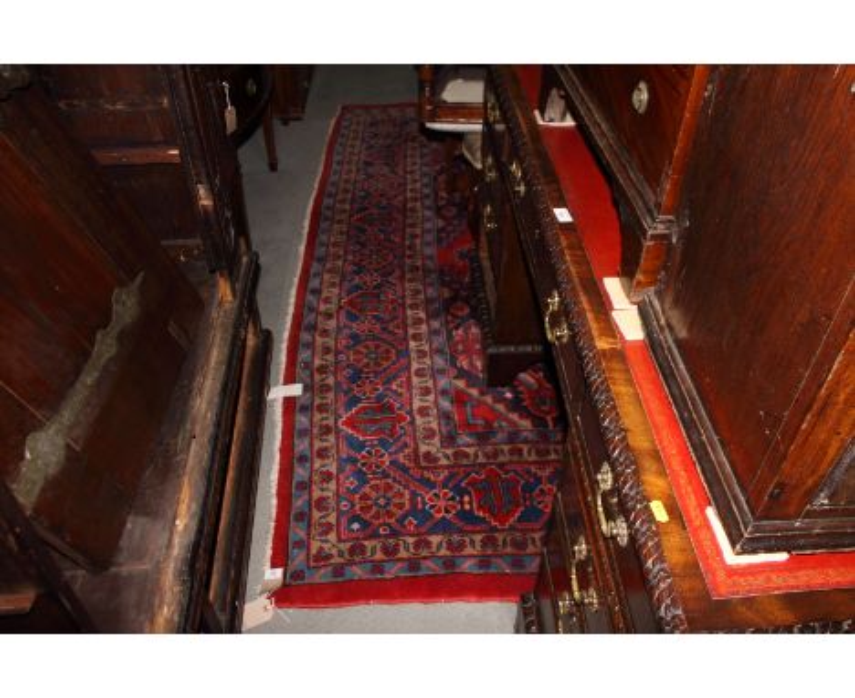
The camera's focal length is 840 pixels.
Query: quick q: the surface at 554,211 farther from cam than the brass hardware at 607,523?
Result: Yes
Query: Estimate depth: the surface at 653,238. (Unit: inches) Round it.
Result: ~42 in
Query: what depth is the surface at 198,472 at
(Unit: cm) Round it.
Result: ~126 cm
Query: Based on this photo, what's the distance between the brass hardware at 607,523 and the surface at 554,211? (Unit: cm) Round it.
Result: ~50 cm
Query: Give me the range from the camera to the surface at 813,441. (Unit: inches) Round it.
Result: ~32 in
